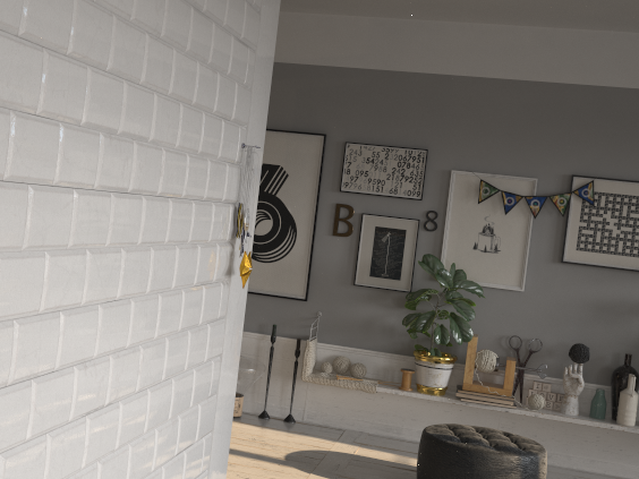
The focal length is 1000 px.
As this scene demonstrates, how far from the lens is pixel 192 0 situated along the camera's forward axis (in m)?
2.45

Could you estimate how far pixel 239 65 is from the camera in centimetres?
293

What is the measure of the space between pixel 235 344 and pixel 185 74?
44.2 inches

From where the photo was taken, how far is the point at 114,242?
213 cm

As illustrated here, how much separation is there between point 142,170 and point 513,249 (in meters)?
5.22

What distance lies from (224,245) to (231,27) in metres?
0.65

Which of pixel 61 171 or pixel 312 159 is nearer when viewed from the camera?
pixel 61 171

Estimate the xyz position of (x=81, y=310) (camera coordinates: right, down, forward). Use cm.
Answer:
(-48, 15, 200)

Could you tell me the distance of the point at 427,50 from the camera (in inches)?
286

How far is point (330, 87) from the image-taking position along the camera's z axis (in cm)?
739

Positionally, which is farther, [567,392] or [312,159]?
[312,159]

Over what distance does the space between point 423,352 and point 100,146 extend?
5.41m

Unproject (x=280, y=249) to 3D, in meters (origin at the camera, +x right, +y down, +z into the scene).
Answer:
(-0.29, 0.07, 7.44)

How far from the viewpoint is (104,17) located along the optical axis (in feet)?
6.35

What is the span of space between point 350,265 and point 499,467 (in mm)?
2133

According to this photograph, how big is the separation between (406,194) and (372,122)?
576 millimetres

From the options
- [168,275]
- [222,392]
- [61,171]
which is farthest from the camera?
[222,392]

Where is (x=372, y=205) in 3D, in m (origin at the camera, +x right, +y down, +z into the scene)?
(0.38, -0.25, 7.35)

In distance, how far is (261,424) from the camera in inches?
282

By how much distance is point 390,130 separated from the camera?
732 cm

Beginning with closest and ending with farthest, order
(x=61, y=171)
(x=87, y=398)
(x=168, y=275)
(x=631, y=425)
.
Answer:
(x=61, y=171) → (x=87, y=398) → (x=168, y=275) → (x=631, y=425)

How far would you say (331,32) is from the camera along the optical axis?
24.2 ft
